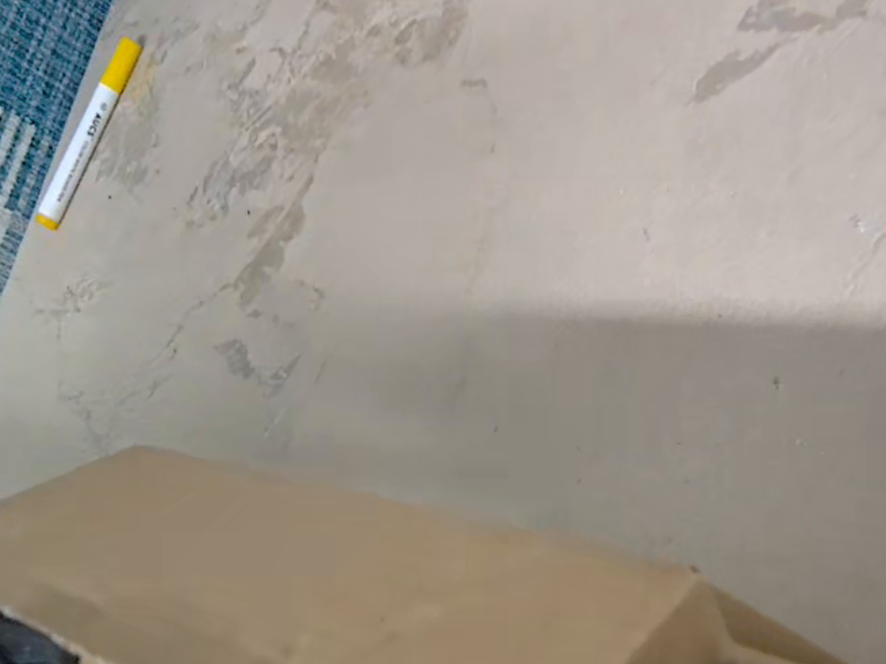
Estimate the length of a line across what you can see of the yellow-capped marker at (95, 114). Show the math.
Real size ~ 14.2 cm
Opposite edges: (42, 226), (132, 38)
Apparent size = sqrt((132 - 42)**2 + (226 - 38)**2) = 208 px
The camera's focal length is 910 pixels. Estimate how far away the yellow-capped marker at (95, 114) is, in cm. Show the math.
Depth = focal length * real size / apparent size = 910 * 14.2 / 208 = 62.1 cm
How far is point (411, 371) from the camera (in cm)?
39.4
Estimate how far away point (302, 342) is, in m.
0.447
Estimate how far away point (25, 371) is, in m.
0.619
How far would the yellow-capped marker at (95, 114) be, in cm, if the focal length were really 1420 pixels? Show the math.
Depth = focal length * real size / apparent size = 1420 * 14.2 / 208 = 96.9 cm
